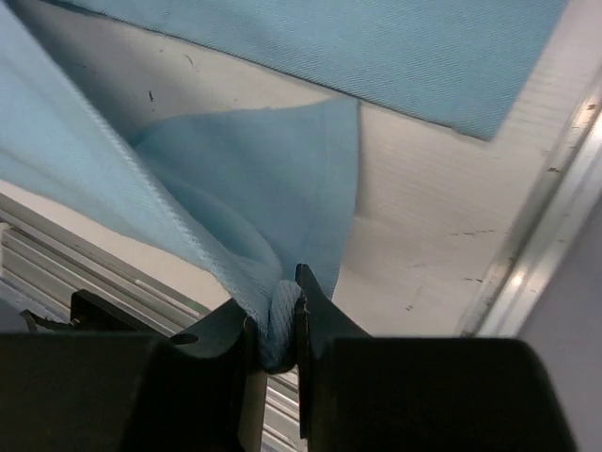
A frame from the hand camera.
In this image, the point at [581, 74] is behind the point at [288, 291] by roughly 2.9 inches.
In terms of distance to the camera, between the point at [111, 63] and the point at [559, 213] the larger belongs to the point at [111, 63].
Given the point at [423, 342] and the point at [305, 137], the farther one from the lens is the point at [305, 137].
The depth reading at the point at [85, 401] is 1.2 inches.
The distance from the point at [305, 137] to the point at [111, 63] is 6.9 inches.
